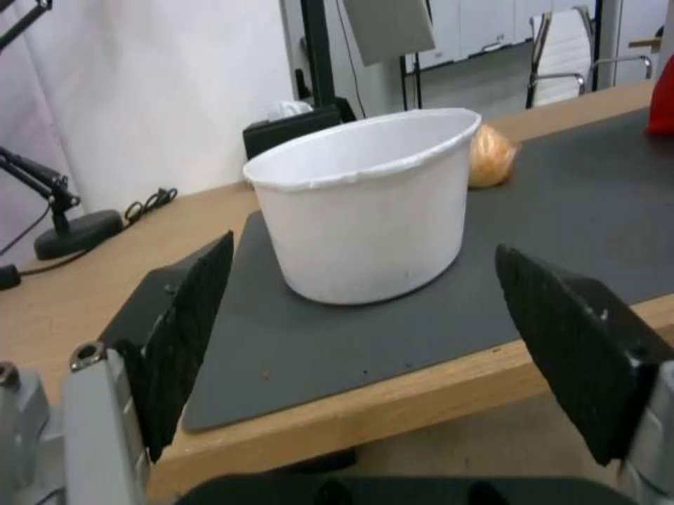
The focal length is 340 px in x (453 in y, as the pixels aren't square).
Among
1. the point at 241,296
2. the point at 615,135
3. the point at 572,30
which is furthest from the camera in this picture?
the point at 572,30

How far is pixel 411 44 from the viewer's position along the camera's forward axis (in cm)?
178.9

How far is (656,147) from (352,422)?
1.623ft

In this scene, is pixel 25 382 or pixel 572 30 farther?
pixel 572 30

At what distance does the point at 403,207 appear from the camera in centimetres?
25.7

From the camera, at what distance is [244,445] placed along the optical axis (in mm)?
225

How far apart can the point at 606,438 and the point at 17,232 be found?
1.077m

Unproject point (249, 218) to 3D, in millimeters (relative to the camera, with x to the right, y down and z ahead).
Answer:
(-142, -43, 562)

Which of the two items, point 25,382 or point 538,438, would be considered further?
point 538,438

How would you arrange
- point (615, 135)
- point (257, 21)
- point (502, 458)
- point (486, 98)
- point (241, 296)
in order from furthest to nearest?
point (486, 98) > point (502, 458) > point (257, 21) > point (615, 135) > point (241, 296)

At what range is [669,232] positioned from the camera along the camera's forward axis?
27.8cm

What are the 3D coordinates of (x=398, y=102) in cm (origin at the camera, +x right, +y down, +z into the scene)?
(54.5, -99.0, 297.3)

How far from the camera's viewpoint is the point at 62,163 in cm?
76.0

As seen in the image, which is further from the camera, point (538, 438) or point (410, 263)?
point (538, 438)

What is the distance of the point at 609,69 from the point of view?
9.837 feet

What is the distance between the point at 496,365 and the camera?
21.8cm

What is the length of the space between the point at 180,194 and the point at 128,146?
0.138 m

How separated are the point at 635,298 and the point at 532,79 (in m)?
2.541

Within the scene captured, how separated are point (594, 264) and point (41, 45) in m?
1.012

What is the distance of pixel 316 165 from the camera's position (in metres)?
0.437

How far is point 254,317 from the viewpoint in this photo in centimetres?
31.8

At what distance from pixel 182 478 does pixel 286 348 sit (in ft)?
0.316

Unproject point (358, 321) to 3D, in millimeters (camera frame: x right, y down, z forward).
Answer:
(18, 42, 279)
